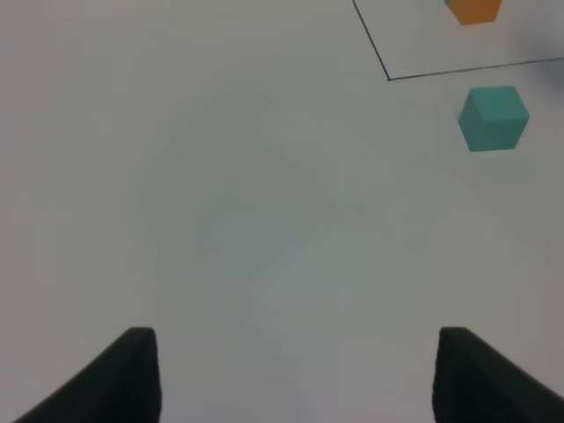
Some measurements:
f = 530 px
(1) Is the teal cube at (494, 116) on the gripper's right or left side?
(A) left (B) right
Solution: B
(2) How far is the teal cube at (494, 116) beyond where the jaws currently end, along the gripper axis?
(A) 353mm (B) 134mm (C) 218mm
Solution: A
